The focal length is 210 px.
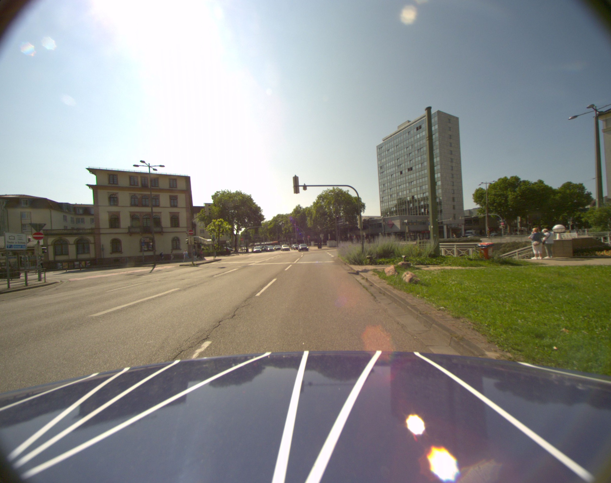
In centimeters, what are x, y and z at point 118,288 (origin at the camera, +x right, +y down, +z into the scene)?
(-932, 220, 1061)

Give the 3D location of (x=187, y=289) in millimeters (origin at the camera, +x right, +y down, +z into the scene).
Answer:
(-4854, 1830, 8713)

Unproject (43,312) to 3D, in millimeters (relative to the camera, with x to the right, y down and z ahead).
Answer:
(-7952, 2077, 6476)

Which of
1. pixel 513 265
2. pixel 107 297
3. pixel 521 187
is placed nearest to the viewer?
pixel 107 297

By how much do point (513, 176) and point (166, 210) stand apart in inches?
4310

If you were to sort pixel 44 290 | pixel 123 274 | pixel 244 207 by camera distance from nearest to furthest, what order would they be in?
pixel 44 290
pixel 123 274
pixel 244 207

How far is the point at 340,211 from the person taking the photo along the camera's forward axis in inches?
3020

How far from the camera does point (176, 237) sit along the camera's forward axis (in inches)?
1606

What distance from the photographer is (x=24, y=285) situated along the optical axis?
47.1 ft

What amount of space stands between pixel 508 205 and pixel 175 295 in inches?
3951

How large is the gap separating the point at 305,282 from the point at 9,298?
14.1 meters

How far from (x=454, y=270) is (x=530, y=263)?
11.9 ft

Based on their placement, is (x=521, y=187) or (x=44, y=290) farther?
(x=521, y=187)

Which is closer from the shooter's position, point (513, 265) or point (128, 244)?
point (513, 265)

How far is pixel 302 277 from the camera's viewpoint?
1041 cm

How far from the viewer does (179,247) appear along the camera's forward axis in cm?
4091

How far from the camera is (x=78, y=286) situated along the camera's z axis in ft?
43.0

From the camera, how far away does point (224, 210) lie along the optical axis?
61.0 meters

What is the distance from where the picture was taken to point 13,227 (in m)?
49.7

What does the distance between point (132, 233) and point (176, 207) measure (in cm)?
831

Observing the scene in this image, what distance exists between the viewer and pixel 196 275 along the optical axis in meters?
13.2

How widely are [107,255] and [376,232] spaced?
72.4m

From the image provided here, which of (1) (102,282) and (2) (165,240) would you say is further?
(2) (165,240)
